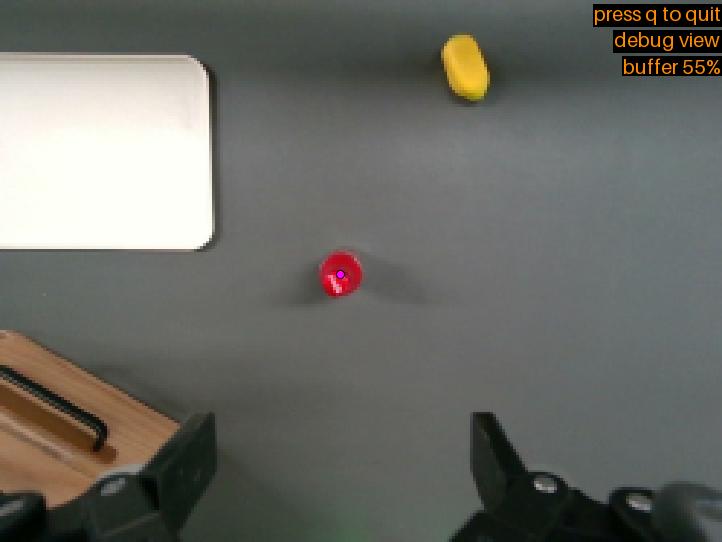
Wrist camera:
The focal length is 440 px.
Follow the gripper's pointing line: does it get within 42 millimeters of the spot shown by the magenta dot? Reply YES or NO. YES
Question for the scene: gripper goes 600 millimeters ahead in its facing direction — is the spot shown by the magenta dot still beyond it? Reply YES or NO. NO
